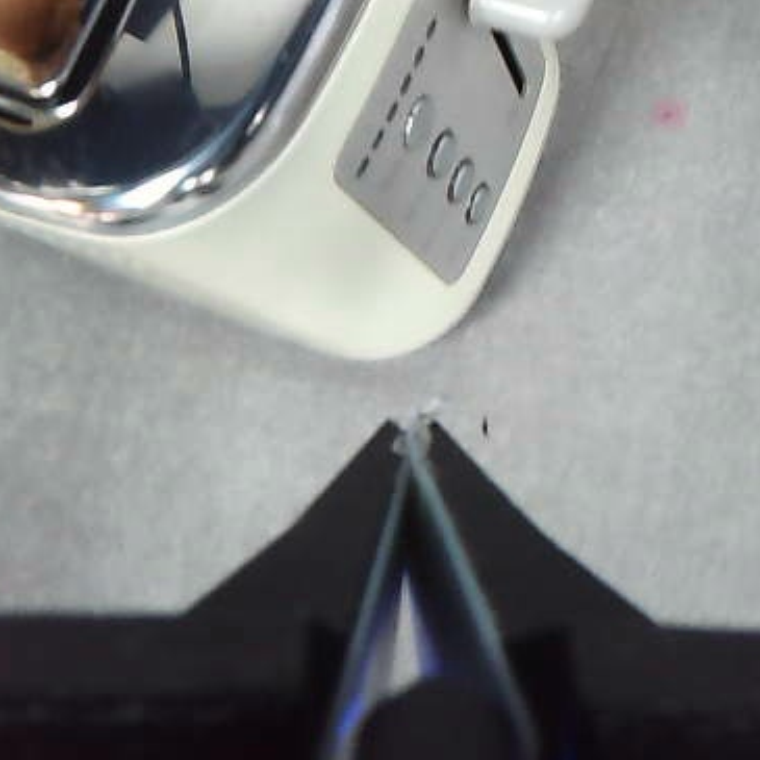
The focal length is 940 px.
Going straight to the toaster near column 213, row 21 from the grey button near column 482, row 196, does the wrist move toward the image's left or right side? left
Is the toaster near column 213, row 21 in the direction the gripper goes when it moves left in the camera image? yes
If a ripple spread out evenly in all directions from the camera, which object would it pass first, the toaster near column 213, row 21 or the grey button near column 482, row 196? the toaster
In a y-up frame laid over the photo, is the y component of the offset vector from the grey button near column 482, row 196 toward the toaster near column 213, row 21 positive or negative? positive
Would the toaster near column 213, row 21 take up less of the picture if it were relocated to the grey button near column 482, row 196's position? yes
